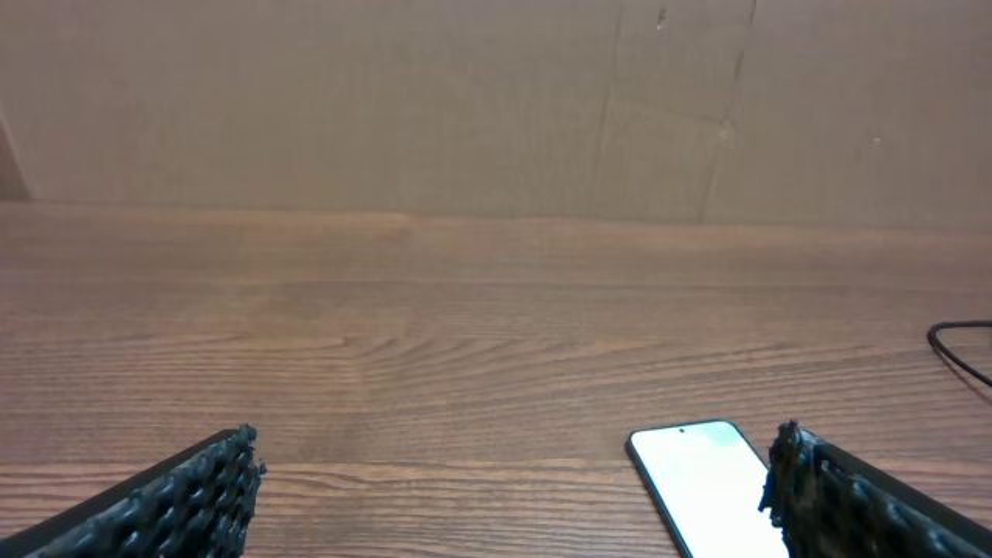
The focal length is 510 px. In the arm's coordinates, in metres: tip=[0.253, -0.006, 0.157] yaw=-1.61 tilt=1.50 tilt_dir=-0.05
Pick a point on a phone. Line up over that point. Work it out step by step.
Phone: at (701, 467)
Spot straight below the gripper: below the picture
Gap right in the picture ≈ 0.135 m
Gap up in the picture ≈ 0.137 m
Picture right, in the arm's axes = (cos(yaw), sin(yaw)) = (cos(-1.61), sin(-1.61)) = (-0.039, -0.999)
Picture up, in the arm's axes = (-sin(yaw), cos(yaw)) = (0.999, -0.039)
Move = gap right * picture right + gap up * picture up = 0.135 * (-0.039, -0.999) + 0.137 * (0.999, -0.039) = (0.132, -0.140) m
New position = tip + move = (0.253, -0.006) + (0.132, -0.140) = (0.385, -0.146) m
Distance to move = sqrt(0.132^2 + (-0.140)^2) = 0.192 m
Lined up before moving (within 0.02 m)? 0.192 >= 0.02, so no
